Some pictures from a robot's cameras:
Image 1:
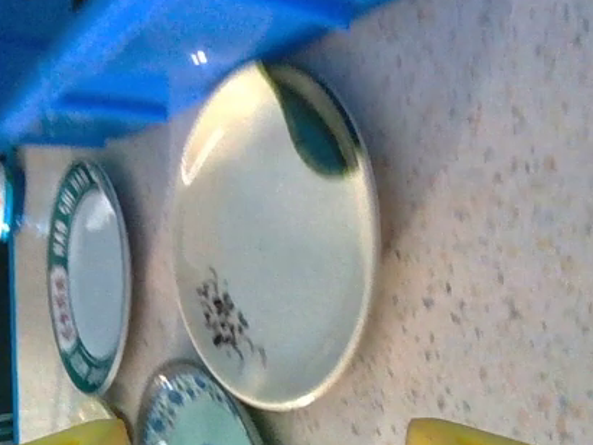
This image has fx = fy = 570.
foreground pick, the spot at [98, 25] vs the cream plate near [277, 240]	The spot at [98, 25]
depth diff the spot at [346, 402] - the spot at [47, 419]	-34.1 centimeters
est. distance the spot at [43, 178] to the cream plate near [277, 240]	40.2 centimeters
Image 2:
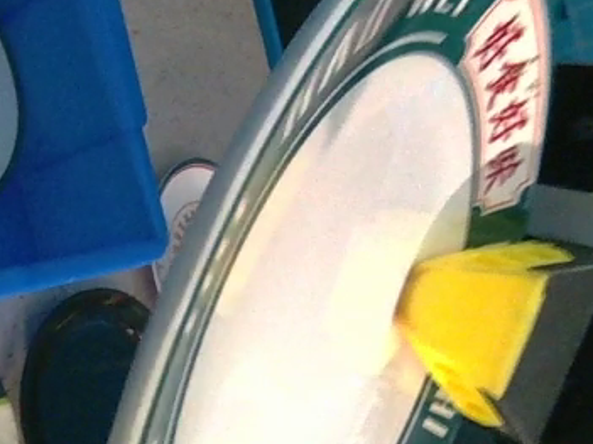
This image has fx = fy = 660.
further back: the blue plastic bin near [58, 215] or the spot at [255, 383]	The blue plastic bin near [58, 215]
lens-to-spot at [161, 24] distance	59.5 centimeters
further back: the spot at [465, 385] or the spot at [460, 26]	The spot at [465, 385]
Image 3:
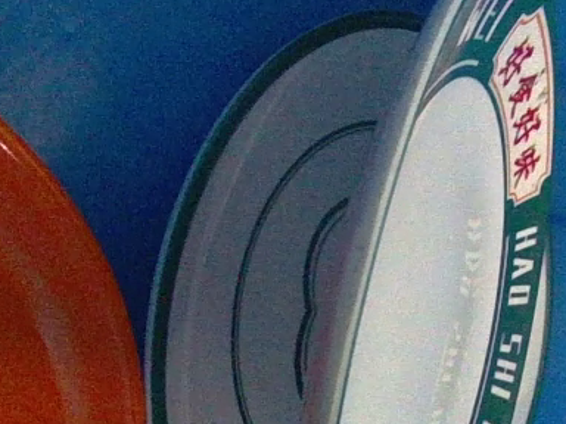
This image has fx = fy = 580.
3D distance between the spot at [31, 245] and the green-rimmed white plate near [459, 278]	12.7 centimeters
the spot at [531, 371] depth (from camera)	20.9 centimeters
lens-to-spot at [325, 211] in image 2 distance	12.3 centimeters
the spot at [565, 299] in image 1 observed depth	16.4 centimeters
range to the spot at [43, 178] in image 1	57.2 centimeters
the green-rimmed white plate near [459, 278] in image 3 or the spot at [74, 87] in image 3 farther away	The green-rimmed white plate near [459, 278] in image 3
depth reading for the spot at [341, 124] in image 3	15.4 centimeters
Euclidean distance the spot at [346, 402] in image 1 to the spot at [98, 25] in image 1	16.9 centimeters
